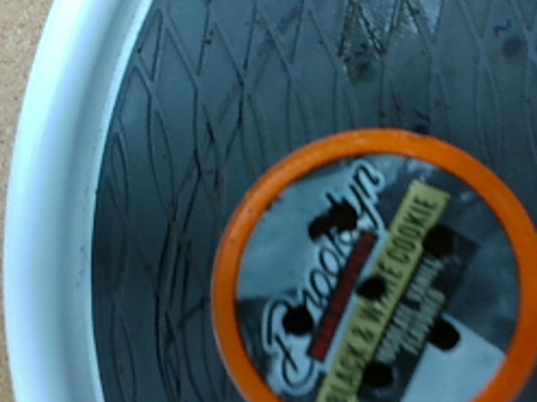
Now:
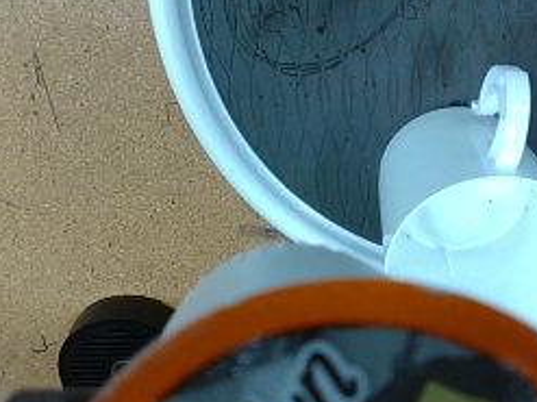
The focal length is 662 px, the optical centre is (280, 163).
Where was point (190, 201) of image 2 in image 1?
out of view
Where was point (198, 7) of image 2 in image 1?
[109, 358]
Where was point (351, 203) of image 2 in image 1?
out of view
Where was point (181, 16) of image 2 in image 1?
[72, 379]
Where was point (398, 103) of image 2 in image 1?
out of view
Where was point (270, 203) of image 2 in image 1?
out of view
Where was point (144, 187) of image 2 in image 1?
out of view
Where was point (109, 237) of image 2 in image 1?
out of view
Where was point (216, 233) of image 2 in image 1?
out of view
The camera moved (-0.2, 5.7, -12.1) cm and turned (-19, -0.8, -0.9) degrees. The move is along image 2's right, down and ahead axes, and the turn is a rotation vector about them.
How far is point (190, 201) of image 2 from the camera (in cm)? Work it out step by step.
In image 1: out of view, so can't triangulate
Estimated depth ≈ 52.1 cm
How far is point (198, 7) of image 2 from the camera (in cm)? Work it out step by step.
In image 1: (109, 358)
Lens distortion: small
With the camera's turn undone = (109, 358) rotated by (19, 0.8, 0.9) degrees = (124, 130)
Disparity in y = 130 - 7 = 123 px
Pixels from centre = 130 - 163 = -33 px
Depth = (focal length · move down - pixels from centre · move ahead) / disparity = (662 · 5.7 - (-33) · (-12.1)) / 123 = (3773.4 - 399.3) / 123 = 3374.1 / 123 = 27.4 cm
